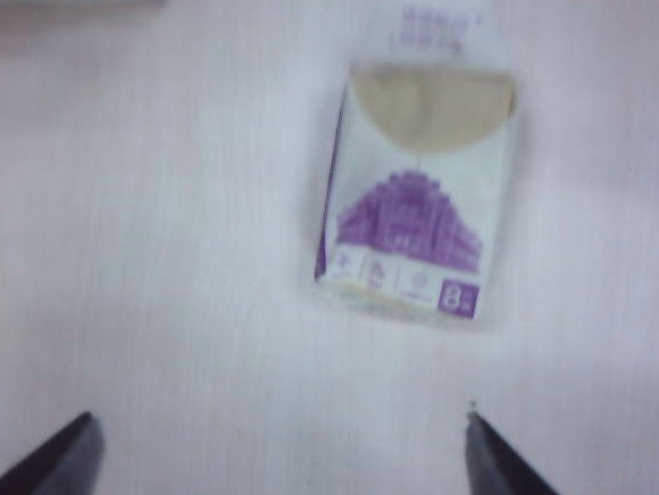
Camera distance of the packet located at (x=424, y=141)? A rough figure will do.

Roughly 15cm.

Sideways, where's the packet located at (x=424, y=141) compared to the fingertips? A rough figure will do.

Right 4cm.

